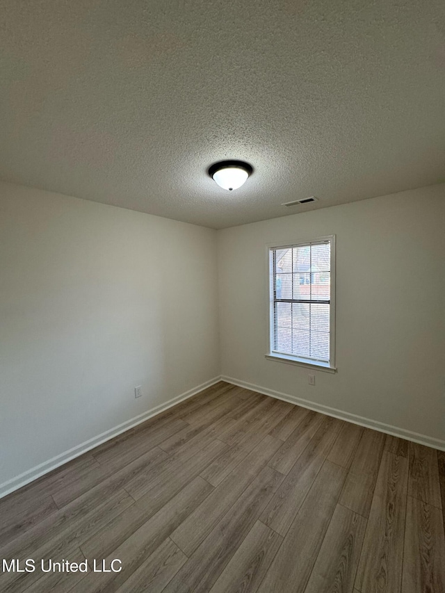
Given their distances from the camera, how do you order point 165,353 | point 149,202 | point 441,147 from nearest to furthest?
point 441,147 < point 149,202 < point 165,353

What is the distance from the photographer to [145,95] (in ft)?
3.60

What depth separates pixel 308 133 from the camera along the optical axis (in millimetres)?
1408

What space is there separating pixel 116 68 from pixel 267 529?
8.64 feet

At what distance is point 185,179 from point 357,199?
1870mm

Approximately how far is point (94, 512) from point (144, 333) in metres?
1.62

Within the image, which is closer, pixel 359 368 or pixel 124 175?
pixel 124 175

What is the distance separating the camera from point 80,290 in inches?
92.0

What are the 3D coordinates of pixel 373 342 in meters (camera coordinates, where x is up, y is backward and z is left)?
(-0.50, -2.56, -1.64)

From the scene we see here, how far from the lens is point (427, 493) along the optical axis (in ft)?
5.82

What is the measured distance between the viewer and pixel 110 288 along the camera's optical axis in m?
2.56

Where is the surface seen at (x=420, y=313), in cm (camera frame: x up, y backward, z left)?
(-16, -230, -194)

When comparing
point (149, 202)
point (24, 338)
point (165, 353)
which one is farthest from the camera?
point (165, 353)

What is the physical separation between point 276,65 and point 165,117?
60cm

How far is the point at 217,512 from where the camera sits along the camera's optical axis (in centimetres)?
167

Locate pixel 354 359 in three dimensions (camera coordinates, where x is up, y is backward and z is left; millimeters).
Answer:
(-713, -2682, -1509)

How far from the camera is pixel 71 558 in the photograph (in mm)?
1401

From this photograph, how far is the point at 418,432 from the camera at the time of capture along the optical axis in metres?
2.35

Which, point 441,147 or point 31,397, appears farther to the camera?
point 31,397

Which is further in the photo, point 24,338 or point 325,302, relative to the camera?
point 325,302

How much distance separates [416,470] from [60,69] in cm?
349

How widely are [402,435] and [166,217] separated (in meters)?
3.62

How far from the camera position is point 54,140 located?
1.41m
